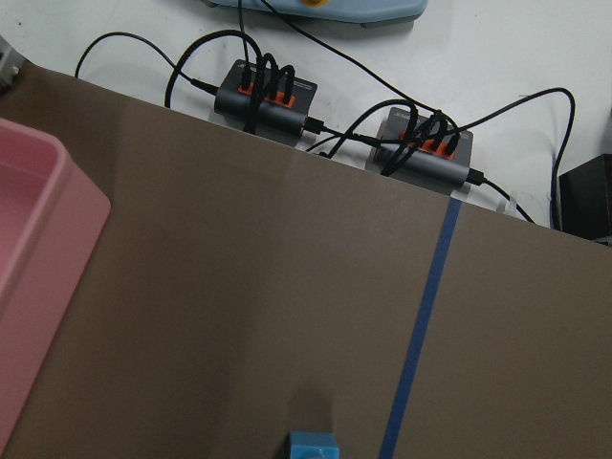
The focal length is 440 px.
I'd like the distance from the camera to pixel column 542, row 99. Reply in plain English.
Close to 0.506 meters.
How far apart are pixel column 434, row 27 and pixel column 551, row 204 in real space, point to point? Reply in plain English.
Approximately 0.242 meters.
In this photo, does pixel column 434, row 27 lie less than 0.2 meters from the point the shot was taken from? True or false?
False
